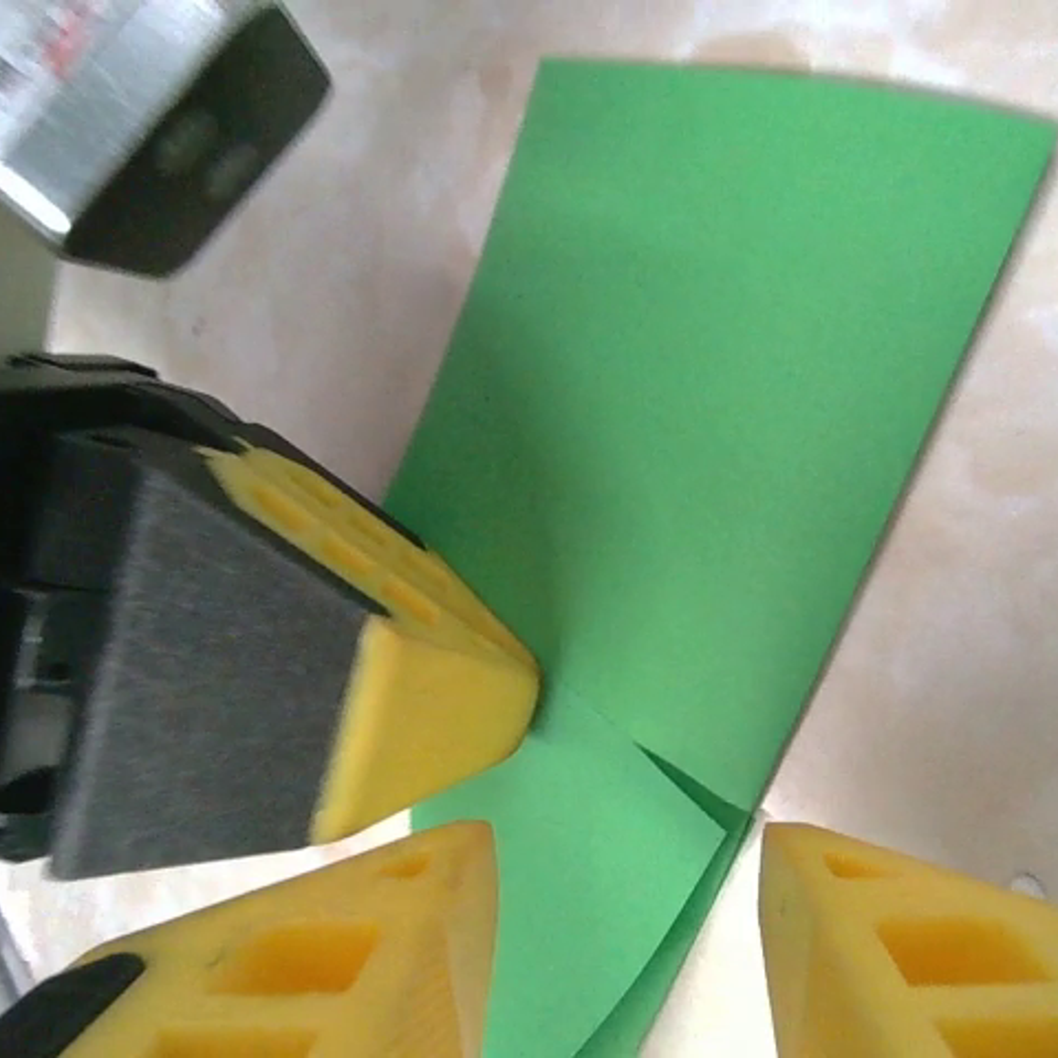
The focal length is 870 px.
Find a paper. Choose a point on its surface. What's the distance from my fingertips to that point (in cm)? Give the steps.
Where the fingertips would meet: at (629, 866), depth: about 9.3 cm
Paper: at (739, 270), depth: about 13.8 cm
Forward = object depth - fingertip depth = 13.8 - 9.3 = 4.5 cm
Right of the fingertips: about 1.8 cm
Down from the fingertips: about -7.8 cm
Total distance = sqrt(forward^2 + right^2 + down^2) = sqrt(4.5^2 + 1.8^2 + (-7.8)^2) = 9.2 cm
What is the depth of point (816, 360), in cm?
12.9
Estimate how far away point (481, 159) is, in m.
0.175
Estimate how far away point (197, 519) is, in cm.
11.0
